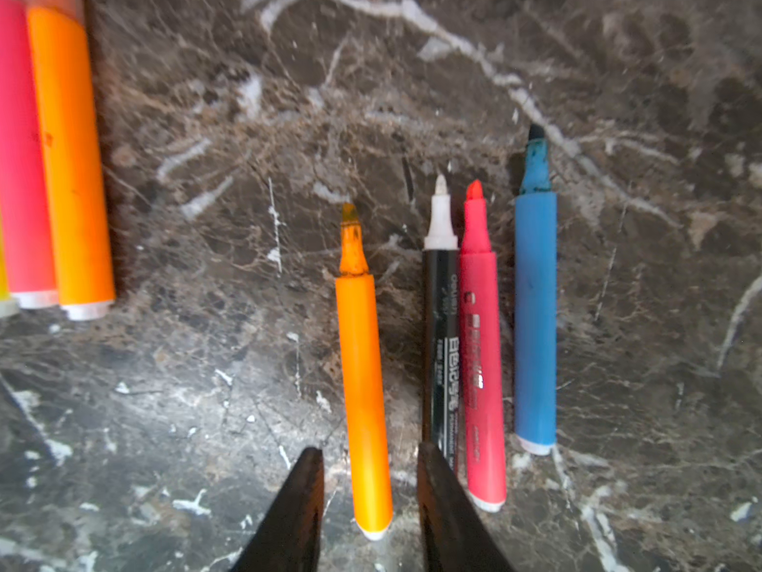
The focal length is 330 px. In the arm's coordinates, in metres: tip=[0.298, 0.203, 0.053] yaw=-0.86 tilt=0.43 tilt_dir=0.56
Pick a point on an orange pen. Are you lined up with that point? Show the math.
Orange pen: at (359, 344)
Going straight down, the gripper lands at: (366, 420)
Offset right in the picture ~ -0.002 m
Offset up in the picture ~ 0.027 m
Picture right, in the arm's axes = (cos(yaw), sin(yaw)) = (cos(-0.86), sin(-0.86)) = (0.652, -0.758)
Picture up, in the arm's axes = (-sin(yaw), cos(yaw)) = (0.758, 0.652)
Move = offset right * picture right + offset up * picture up = -0.002 * (0.652, -0.758) + 0.027 * (0.758, 0.652) = (0.019, 0.019) m
New position = tip + move = (0.298, 0.203) + (0.019, 0.019) = (0.317, 0.222) m
Length of the move = sqrt(0.019**2 + 0.019**2) = 0.027 m
Lined up (within 0.02 m)? 0.027 >= 0.02, so no
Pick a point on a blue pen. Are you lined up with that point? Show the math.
Blue pen: at (535, 204)
Going straight down, the gripper lands at: (366, 420)
Offset right in the picture ~ 0.065 m
Offset up in the picture ~ 0.076 m
Picture right, in the arm's axes = (cos(yaw), sin(yaw)) = (cos(-0.86), sin(-0.86)) = (0.652, -0.758)
Picture up, in the arm's axes = (-sin(yaw), cos(yaw)) = (0.758, 0.652)
Move = offset right * picture right + offset up * picture up = 0.065 * (0.652, -0.758) + 0.076 * (0.758, 0.652) = (0.100, 0.000) m
New position = tip + move = (0.298, 0.203) + (0.100, 0.000) = (0.398, 0.203) m
Length of the move = sqrt(0.100**2 + 0.000**2) = 0.100 m
Lined up (within 0.02 m)? 0.100 >= 0.02, so no
